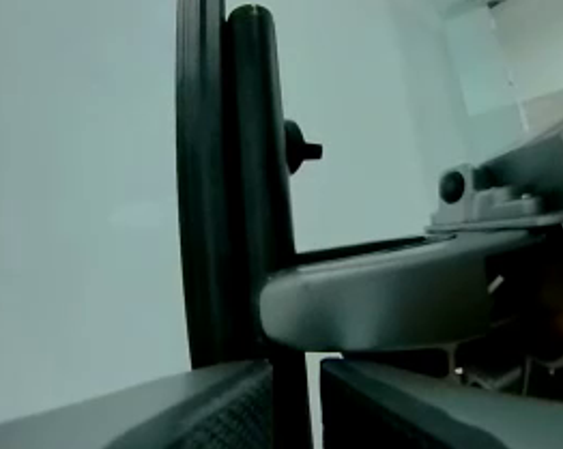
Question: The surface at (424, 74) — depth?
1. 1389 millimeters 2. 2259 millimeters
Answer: 1

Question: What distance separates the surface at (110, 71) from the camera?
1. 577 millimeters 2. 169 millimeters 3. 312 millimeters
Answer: 1

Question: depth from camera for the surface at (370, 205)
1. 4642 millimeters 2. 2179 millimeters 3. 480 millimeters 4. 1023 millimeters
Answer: 4

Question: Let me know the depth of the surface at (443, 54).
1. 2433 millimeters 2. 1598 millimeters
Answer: 2

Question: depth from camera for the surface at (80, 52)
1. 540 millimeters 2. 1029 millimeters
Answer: 1

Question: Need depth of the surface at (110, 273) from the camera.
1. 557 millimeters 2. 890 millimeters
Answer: 1

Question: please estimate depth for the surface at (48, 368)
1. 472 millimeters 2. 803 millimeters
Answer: 1

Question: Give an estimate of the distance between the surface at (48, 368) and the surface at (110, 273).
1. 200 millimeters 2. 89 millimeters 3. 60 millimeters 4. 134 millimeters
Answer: 1

